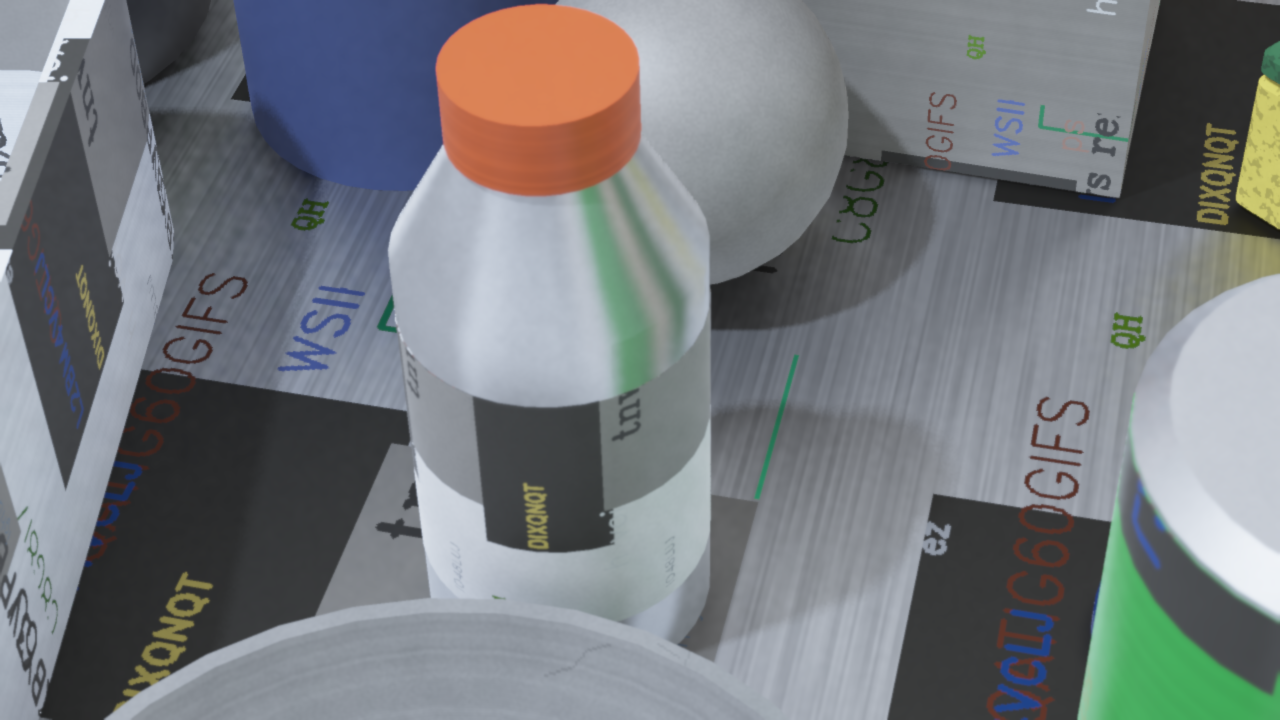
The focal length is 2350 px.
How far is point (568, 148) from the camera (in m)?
0.34
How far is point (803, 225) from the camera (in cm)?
45.8
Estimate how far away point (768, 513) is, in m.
0.43
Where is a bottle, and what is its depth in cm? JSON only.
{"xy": [556, 332], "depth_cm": 35.0}
